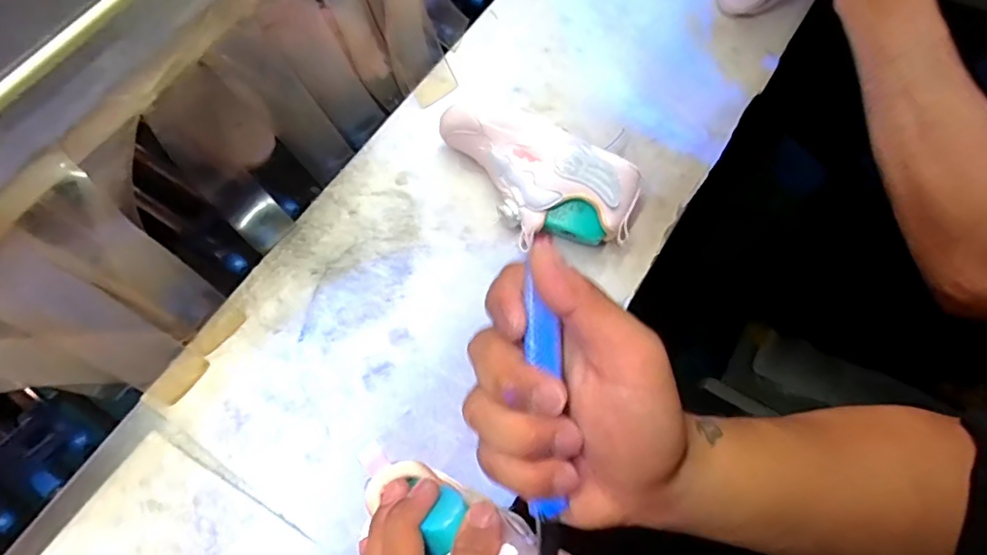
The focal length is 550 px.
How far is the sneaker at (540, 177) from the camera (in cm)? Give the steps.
Edge pixels: (438, 130), (630, 224)
True size across the view ~ 18.6 cm
Apparent size = sqrt((630 - 438)**2 + (224 - 130)**2) = 214 px
Depth = focal length * true size / apparent size = 550 * 18.6 / 214 = 47.8 cm
